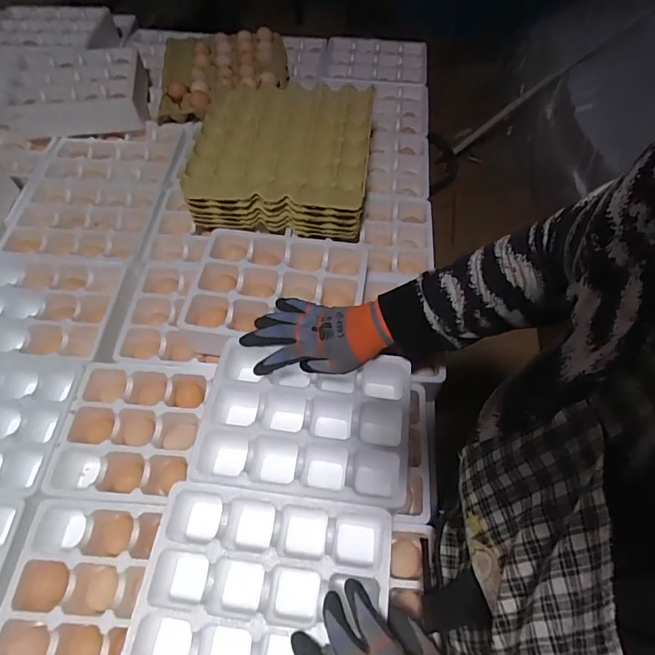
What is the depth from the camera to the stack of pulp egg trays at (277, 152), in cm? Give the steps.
Edge pixels: (184, 168), (369, 168)
Actual size parallel to the image plane: about 33.7 cm
Apparent size = 369 - 184 = 185 px
Focal length: about 450 px
Depth = focal length * actual size / apparent size = 450 * 33.7 / 185 = 82.0 cm
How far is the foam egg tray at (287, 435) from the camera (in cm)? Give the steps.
Edge pixels: (205, 405), (408, 436)
Actual size parallel to the image plane: about 25.7 cm
Apparent size = sqrt((408 - 205)^2 + (436 - 405)^2) = 205 px
Depth = focal length * actual size / apparent size = 450 * 25.7 / 205 = 56.4 cm
